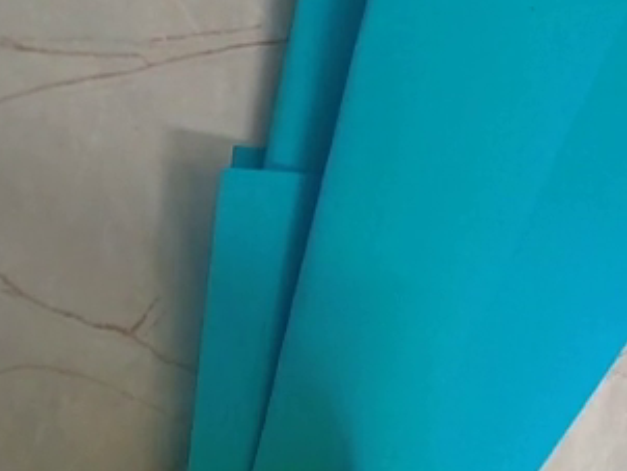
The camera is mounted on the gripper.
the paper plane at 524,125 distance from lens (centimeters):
10
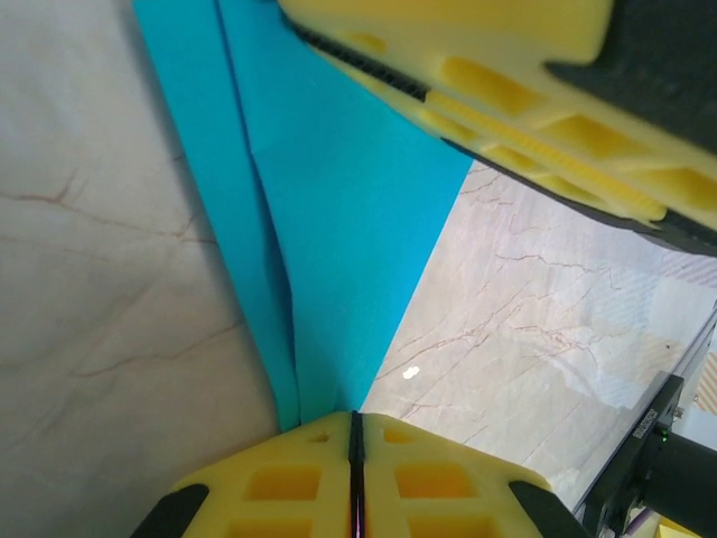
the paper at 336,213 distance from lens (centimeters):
8
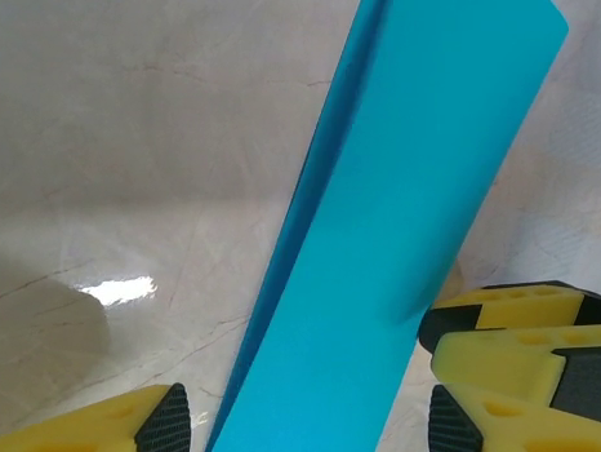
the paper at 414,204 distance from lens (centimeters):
16
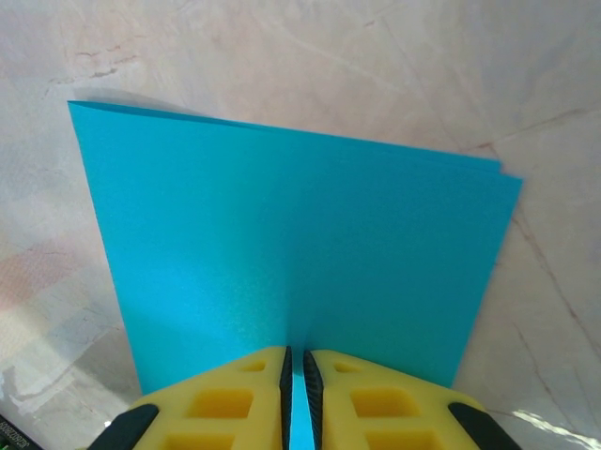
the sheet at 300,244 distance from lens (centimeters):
7
